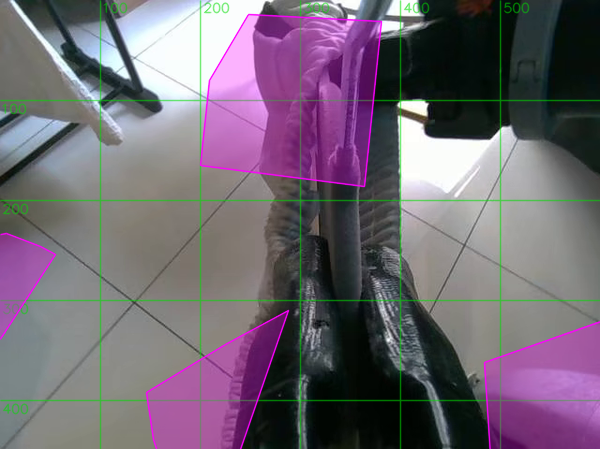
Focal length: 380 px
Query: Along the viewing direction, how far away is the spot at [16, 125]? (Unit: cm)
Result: 110.5 cm or so.
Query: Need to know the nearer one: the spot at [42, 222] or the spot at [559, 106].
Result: That's the spot at [559, 106].
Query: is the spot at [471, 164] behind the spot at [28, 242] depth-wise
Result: Yep.
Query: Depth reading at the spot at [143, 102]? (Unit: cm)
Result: Somewhere near 112.1 cm.
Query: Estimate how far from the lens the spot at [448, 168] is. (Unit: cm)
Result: 109.7 cm.
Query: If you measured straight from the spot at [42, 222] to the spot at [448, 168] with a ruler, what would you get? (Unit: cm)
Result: Close to 109.9 cm.
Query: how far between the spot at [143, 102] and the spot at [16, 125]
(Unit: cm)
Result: That's roughly 37.1 cm.
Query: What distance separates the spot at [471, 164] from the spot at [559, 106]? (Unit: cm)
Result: It's about 105.9 cm.
